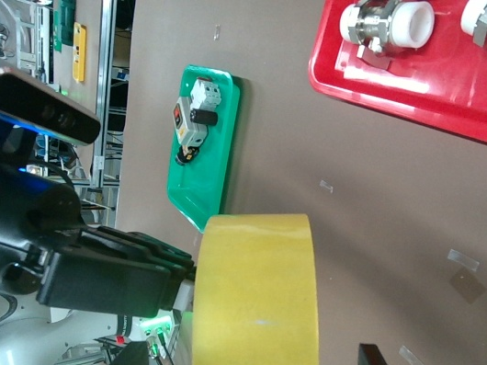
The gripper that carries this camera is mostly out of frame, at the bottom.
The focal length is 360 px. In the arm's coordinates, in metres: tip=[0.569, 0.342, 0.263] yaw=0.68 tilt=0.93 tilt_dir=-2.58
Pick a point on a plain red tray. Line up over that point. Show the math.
Plain red tray: at (458, 87)
Where the gripper would land: (291, 341)
Offset right in the image: about -0.037 m, ignoring height (the point only appears right of the landing spot because of the viewpoint)
Offset up in the image: about 0.187 m
Image right, in the arm's axes = (cos(yaw), sin(yaw)) = (cos(0.68), sin(0.68)) = (0.778, 0.629)
Image up, in the arm's axes = (-sin(yaw), cos(yaw)) = (-0.629, 0.778)
Move = offset right * image right + offset up * image up = -0.037 * (0.778, 0.629) + 0.187 * (-0.629, 0.778) = (-0.146, 0.122) m
Target = tip + move = (0.569, 0.342) + (-0.146, 0.122) = (0.423, 0.464) m
Distance to move = sqrt((-0.146)^2 + 0.122^2) = 0.190 m
Lined up before moving (within 0.02 m)? 0.190 >= 0.02, so no
